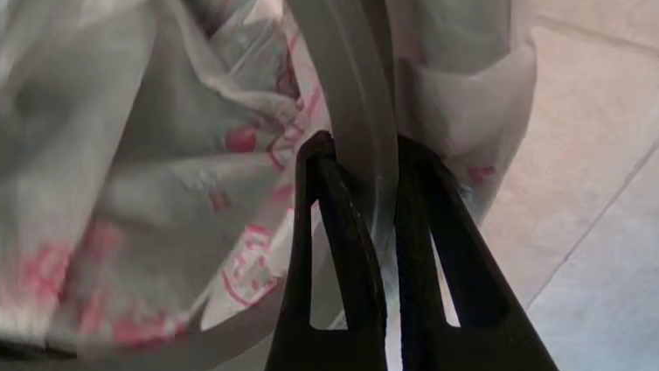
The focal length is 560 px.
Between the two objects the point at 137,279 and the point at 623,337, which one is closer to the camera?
the point at 137,279

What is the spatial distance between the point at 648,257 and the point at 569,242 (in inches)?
2.60

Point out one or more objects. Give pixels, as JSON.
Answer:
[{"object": "grey hoop", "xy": [336, 32]}]

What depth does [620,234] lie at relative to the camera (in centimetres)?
47.2

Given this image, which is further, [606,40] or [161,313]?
[606,40]

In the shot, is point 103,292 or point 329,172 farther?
point 103,292

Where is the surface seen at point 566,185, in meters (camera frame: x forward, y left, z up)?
(0.450, -0.190, 0.000)

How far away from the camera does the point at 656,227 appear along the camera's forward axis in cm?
45.6

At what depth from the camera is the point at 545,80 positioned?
1.266 ft

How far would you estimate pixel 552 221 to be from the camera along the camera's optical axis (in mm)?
483

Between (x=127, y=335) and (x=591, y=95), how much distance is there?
1.095ft

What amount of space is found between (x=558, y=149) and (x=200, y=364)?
33.9 centimetres

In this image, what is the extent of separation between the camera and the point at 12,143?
0.201 meters

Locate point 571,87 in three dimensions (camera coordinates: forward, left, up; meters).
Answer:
(0.384, -0.165, 0.067)

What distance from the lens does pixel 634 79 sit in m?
0.367

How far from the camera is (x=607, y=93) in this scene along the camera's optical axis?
380 mm

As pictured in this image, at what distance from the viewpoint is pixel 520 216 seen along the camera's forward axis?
1.607 feet

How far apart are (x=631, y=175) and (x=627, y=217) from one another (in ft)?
0.155
